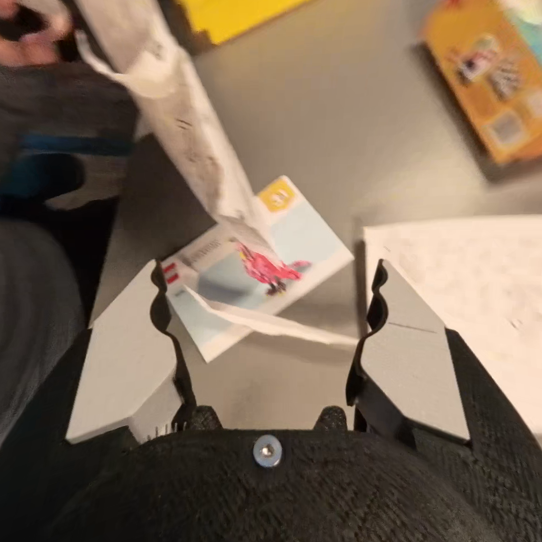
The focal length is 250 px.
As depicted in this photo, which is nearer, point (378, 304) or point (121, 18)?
point (378, 304)

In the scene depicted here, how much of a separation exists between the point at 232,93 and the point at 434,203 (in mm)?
287

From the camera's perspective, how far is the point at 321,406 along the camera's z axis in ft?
0.81

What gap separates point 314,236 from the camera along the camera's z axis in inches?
11.17

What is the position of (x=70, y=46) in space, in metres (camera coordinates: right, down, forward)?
(-0.208, -0.232, 0.267)

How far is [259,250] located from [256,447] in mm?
182

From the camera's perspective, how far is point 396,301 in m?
0.10

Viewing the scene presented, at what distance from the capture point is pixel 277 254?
0.932 ft

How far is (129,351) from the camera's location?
7.6cm

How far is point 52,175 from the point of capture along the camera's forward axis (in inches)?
17.28

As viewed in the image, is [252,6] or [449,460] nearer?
[449,460]

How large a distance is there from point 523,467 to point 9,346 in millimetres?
421

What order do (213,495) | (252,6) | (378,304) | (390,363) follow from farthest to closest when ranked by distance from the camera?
(252,6) → (378,304) → (390,363) → (213,495)

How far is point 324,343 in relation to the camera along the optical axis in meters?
0.26

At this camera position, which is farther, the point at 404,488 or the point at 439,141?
the point at 439,141

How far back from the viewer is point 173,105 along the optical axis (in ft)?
0.48

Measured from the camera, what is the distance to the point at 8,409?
11.87 inches

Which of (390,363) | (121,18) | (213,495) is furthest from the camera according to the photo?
(121,18)

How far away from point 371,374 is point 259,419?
0.22 metres

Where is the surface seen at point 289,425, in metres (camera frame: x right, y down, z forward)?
(0.019, 0.155, 0.246)

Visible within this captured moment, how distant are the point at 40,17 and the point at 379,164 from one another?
346mm

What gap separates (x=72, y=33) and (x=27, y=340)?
0.34m

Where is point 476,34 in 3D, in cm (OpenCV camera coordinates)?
(20.9, -23.8, 26.0)
